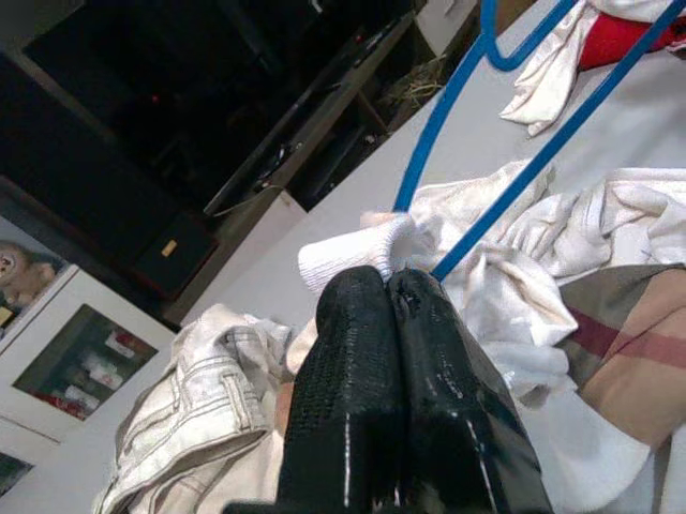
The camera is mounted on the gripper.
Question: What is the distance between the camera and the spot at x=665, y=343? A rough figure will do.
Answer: The depth is 23 cm.

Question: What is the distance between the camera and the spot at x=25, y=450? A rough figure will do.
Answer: The depth is 111 cm.

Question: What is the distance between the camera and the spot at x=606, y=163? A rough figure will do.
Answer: The depth is 40 cm.

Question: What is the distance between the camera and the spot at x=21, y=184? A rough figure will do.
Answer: The depth is 114 cm.

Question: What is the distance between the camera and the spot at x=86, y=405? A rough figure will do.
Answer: The depth is 123 cm.

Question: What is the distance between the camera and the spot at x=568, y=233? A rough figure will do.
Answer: The depth is 32 cm.

